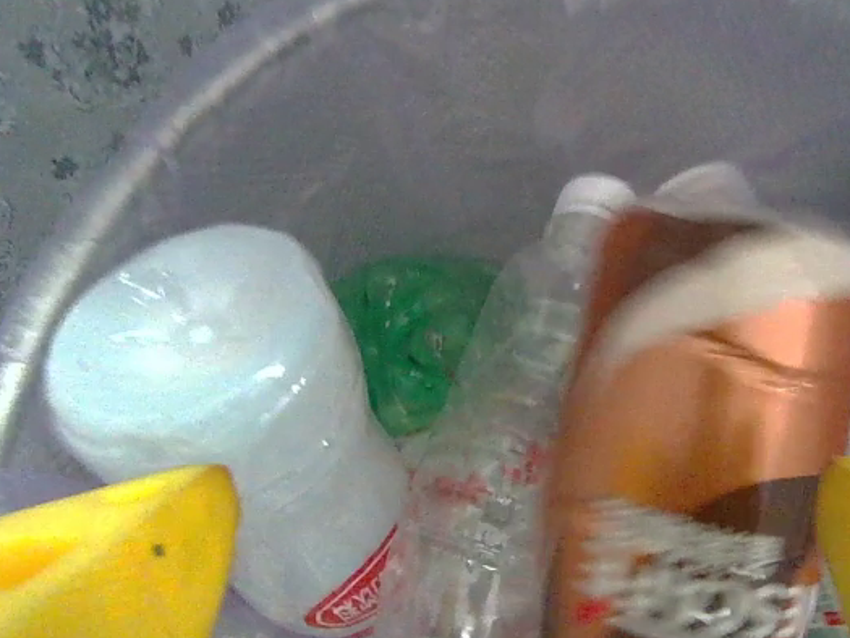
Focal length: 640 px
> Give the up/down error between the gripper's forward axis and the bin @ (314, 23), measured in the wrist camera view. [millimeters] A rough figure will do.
Up: 57 millimetres
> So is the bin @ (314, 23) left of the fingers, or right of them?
Left
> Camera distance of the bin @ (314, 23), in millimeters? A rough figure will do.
155 millimetres
